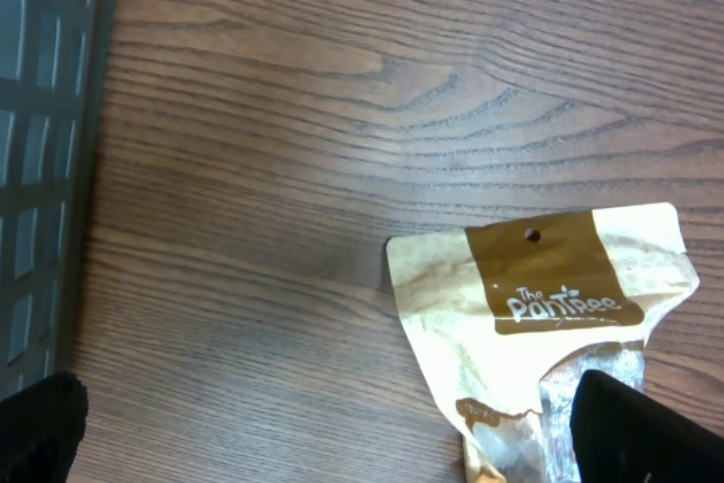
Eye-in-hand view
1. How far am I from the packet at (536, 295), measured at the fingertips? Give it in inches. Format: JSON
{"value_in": 6.3}
